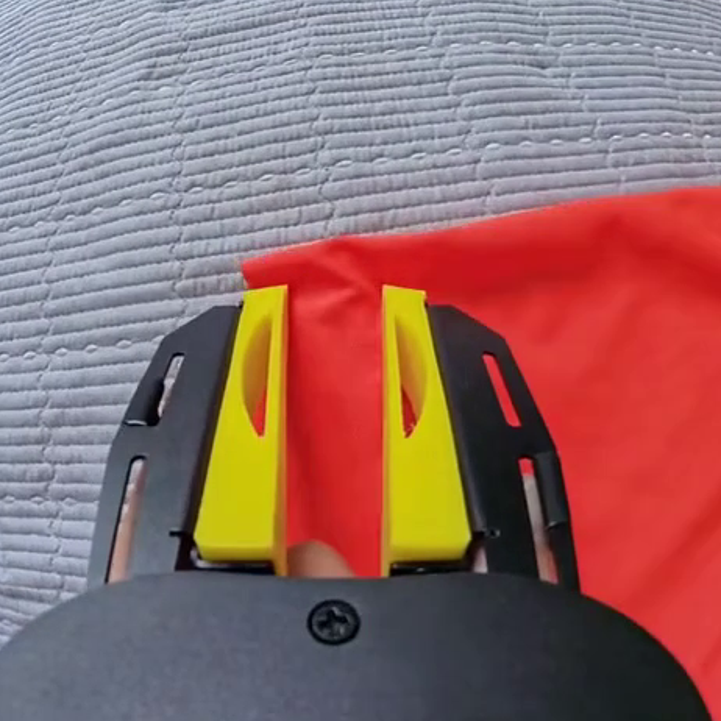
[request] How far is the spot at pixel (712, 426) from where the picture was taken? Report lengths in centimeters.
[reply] About 18.4 cm
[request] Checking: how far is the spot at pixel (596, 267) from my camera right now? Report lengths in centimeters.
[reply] About 19.5 cm
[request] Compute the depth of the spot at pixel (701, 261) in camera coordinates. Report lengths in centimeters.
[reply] About 18.7 cm
